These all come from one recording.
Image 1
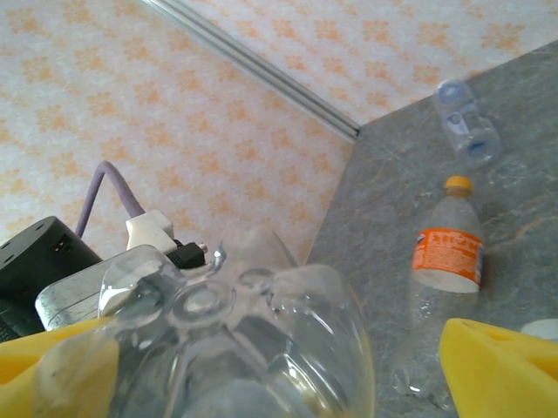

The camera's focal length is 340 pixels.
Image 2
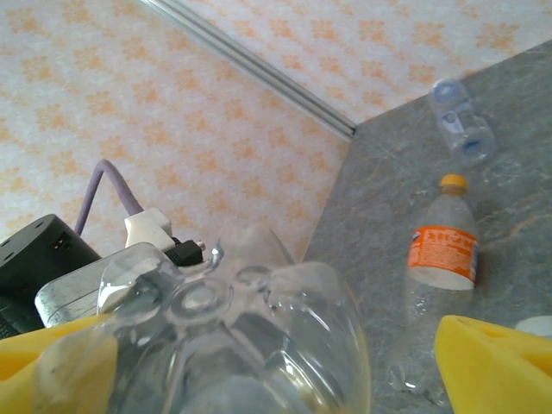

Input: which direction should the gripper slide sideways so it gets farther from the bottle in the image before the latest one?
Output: left
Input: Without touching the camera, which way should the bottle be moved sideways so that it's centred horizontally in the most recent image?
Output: left
